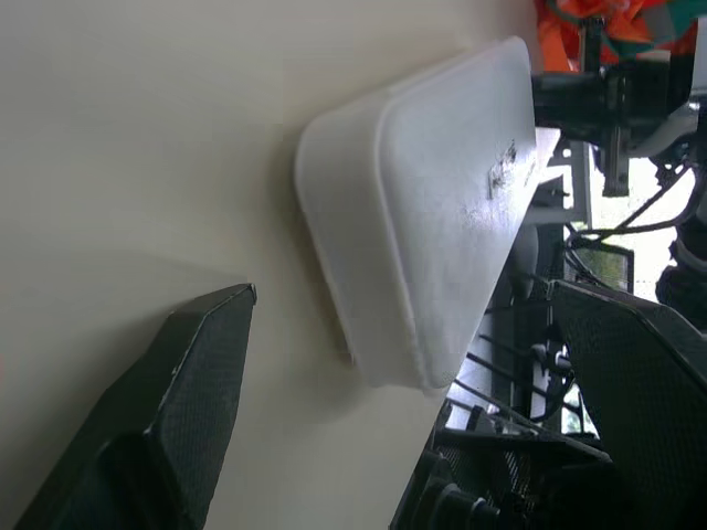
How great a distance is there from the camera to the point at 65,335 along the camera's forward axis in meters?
0.073

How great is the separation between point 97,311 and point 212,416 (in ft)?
0.092

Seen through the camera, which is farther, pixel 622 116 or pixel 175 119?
pixel 622 116

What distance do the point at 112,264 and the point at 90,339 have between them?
1.4 cm

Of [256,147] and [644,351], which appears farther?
[256,147]

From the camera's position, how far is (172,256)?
88 mm

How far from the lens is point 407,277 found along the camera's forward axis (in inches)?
3.93

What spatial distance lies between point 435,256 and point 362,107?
0.130 ft

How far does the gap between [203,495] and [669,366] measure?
74 mm

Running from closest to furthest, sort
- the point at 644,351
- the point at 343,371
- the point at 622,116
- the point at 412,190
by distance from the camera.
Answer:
the point at 644,351 < the point at 412,190 < the point at 343,371 < the point at 622,116

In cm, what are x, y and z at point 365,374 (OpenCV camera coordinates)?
(0.3, 3.1, 12.4)

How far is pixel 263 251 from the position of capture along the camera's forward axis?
0.110 metres

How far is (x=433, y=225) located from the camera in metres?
0.105

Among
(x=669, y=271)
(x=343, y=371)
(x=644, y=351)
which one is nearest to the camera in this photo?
(x=644, y=351)

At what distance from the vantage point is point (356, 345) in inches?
4.75

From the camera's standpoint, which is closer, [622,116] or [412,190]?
[412,190]

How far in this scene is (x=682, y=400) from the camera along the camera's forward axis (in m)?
0.062

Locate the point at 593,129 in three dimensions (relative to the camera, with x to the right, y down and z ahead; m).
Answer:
(0.154, -0.088, 0.276)

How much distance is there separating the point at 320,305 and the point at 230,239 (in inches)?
1.49

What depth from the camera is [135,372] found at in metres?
0.064

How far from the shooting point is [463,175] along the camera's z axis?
0.408ft

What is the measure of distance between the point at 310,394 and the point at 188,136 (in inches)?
3.00

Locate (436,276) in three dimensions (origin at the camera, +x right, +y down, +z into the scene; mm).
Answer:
(21, 2, 110)
